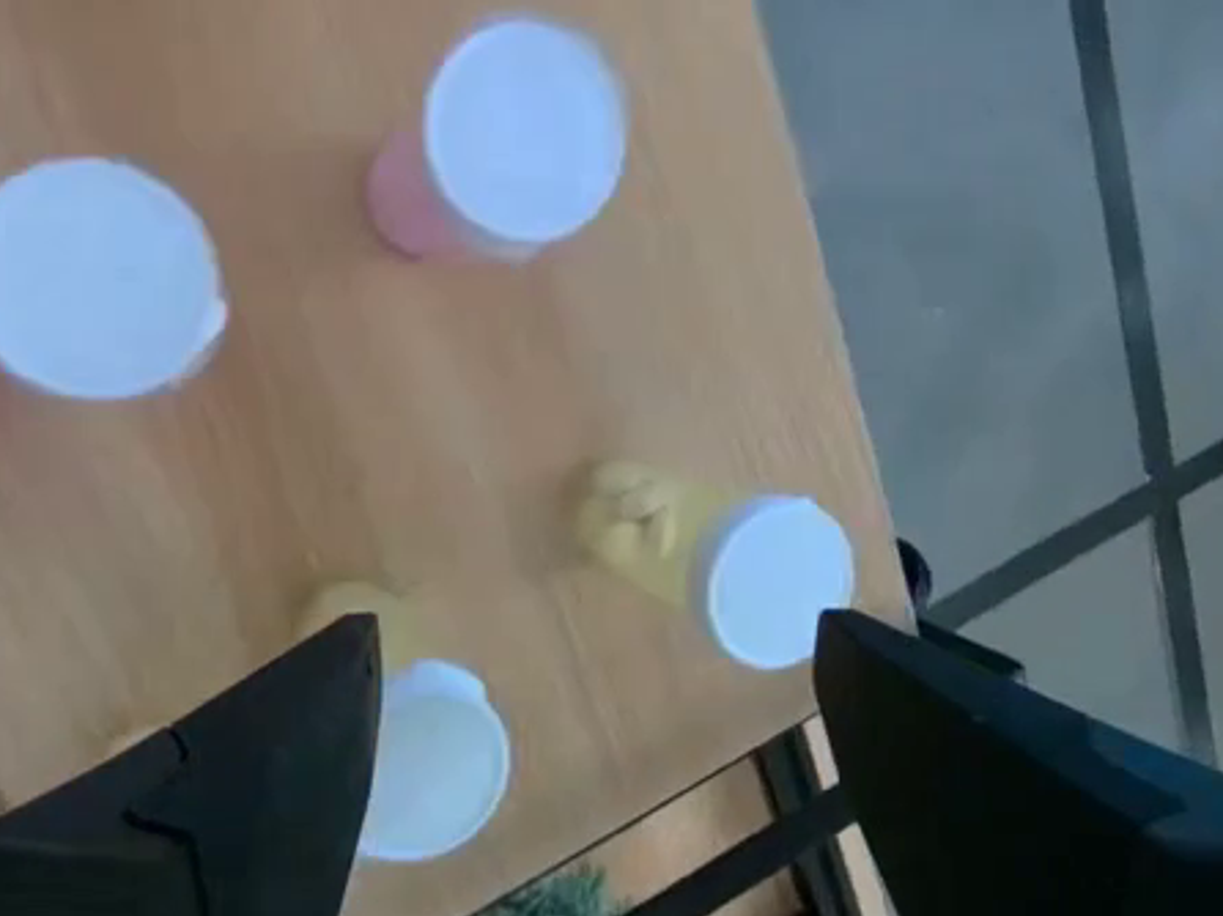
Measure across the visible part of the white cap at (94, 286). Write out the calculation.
Physical size ~ 2.6 cm
Edge pixels: (94, 160), (94, 396)
Apparent size = 396 - 160 = 236 px
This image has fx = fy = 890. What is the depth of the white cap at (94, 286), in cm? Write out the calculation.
Depth = focal length * physical size / apparent size = 890 * 2.6 / 236 = 9.8 cm
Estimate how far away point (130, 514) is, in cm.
16.0
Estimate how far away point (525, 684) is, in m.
0.193
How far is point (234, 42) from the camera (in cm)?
15.2
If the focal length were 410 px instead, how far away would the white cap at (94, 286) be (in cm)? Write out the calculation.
Depth = focal length * physical size / apparent size = 410 * 2.6 / 236 = 4.5 cm
